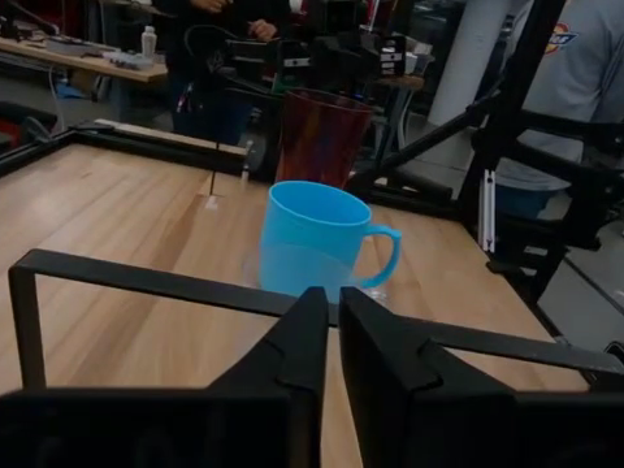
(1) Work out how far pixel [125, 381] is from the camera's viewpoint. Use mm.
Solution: 303mm.
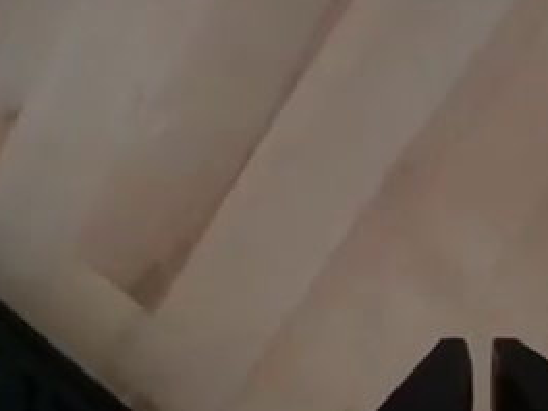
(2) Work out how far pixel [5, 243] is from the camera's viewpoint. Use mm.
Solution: 315mm.
